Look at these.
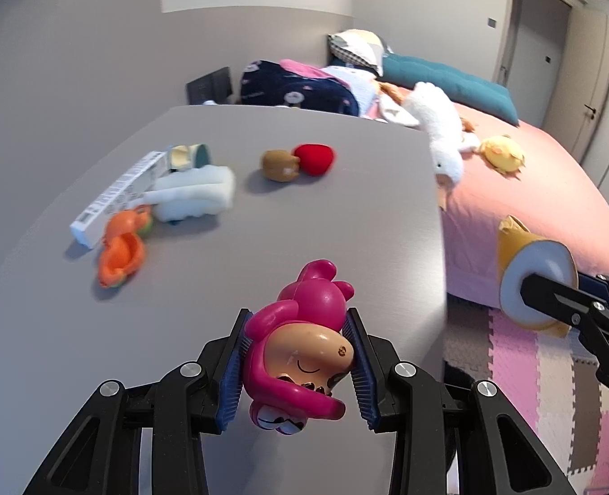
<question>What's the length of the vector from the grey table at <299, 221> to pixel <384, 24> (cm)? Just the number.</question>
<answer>290.3</answer>
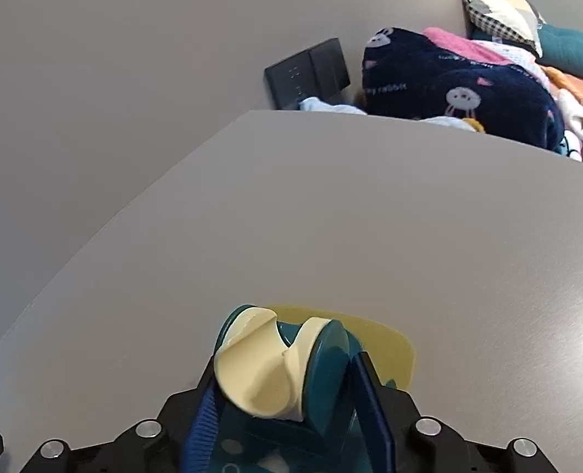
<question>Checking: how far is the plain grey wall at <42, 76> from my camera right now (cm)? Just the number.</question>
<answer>18.9</answer>
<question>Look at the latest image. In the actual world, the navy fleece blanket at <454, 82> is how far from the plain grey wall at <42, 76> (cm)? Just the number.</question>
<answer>45.2</answer>
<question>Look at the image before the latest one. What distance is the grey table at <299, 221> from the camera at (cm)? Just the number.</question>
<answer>24.5</answer>
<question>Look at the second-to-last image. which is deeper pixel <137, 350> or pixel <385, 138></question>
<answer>pixel <385, 138></answer>
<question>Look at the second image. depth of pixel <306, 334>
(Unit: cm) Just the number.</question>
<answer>9.7</answer>
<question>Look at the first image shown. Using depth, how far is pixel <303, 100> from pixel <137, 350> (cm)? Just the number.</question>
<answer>59.7</answer>
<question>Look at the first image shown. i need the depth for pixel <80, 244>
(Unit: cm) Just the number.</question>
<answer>22.3</answer>
